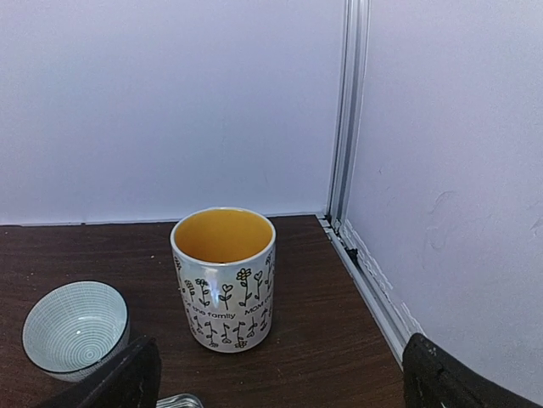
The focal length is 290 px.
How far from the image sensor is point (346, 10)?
15.59 inches

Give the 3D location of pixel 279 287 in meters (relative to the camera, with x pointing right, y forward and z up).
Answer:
(0.005, 0.347, -0.106)

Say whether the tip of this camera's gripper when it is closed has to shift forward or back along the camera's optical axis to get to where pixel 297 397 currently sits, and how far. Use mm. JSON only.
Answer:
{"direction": "forward", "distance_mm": 122}

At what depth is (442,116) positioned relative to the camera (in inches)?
10.58

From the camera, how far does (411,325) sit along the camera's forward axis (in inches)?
12.66

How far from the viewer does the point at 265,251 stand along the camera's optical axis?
21.6 centimetres

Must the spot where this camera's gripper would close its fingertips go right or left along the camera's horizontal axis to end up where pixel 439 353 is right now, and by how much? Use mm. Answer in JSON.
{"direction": "right", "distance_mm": 49}

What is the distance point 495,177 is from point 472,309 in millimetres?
131

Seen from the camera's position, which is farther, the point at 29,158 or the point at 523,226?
the point at 29,158

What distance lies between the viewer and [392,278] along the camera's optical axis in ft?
1.247

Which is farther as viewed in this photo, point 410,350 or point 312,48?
point 312,48

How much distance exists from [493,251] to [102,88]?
56.2 centimetres

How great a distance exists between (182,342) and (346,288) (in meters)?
0.207

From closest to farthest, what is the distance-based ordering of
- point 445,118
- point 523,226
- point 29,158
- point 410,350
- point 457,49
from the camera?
point 410,350 → point 523,226 → point 457,49 → point 445,118 → point 29,158

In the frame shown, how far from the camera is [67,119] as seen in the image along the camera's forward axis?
0.393m

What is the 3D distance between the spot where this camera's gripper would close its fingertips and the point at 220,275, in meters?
0.119

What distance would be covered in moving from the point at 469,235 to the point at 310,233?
0.859 feet

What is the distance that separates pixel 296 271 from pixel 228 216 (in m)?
0.149

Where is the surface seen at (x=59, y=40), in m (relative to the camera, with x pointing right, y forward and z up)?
(-0.361, 0.333, 0.271)

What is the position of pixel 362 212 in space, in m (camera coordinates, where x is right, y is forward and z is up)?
(0.146, 0.469, -0.016)

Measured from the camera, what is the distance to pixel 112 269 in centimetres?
35.1

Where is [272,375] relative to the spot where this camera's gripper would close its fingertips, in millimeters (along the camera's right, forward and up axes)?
(-4, 143, -106)

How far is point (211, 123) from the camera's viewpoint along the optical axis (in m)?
0.448

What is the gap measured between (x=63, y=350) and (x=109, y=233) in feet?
0.832

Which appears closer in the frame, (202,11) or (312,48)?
(202,11)

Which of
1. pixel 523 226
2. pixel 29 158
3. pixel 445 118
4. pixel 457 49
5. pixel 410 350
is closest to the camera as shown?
pixel 410 350

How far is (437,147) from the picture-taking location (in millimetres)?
282
